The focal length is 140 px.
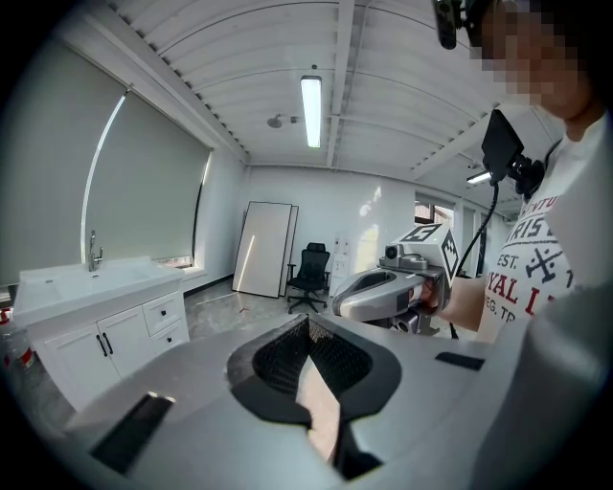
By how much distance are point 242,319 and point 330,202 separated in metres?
2.731

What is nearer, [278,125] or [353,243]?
[278,125]

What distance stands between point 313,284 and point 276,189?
232.1cm

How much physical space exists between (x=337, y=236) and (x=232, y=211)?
2390 mm

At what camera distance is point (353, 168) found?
2.956 meters

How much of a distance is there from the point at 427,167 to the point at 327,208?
2323 millimetres

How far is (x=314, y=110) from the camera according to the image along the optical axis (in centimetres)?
130.6

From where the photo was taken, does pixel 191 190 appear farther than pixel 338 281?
No

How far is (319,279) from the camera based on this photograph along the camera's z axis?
97.53 inches

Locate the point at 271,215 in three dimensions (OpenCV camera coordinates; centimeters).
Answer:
(-71.8, -59.7, 286.0)

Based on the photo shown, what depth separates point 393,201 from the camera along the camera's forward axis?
9.815 feet

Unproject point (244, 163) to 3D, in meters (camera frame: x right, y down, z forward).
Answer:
(-1.493, -1.975, 3.055)

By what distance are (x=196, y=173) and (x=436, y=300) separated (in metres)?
3.125

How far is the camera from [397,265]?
179 millimetres

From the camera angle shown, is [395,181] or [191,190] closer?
[191,190]

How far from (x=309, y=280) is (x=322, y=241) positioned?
3.318ft

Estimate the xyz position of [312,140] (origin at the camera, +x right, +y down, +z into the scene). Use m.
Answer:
(0.088, -1.586, 1.903)

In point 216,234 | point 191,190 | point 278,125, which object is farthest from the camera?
point 216,234

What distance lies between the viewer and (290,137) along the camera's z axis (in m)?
2.363

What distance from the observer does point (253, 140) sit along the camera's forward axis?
247.0 centimetres

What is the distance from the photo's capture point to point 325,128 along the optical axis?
2040 millimetres

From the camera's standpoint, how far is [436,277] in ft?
0.430

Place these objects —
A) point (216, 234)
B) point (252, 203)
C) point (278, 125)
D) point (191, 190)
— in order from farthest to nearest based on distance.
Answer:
point (252, 203) → point (216, 234) → point (191, 190) → point (278, 125)
